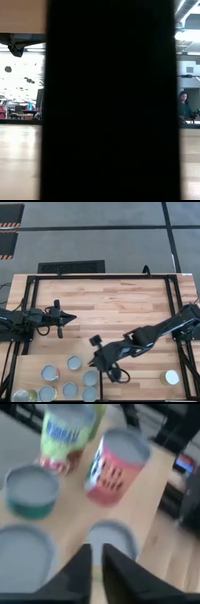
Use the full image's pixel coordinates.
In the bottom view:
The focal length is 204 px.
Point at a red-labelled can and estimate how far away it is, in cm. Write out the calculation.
Position in the image: (115, 464)
Edge pixels: (93, 500), (136, 429)
Apparent size = sqrt((136 - 93)^2 + (500 - 429)^2) = 83 px
True size: about 10.4 cm
Distance from the camera = focal length * true size / apparent size = 204 * 10.4 / 83 = 25.6 cm
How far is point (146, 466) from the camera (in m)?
0.344
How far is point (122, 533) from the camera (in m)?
0.260
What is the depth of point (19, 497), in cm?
22.9
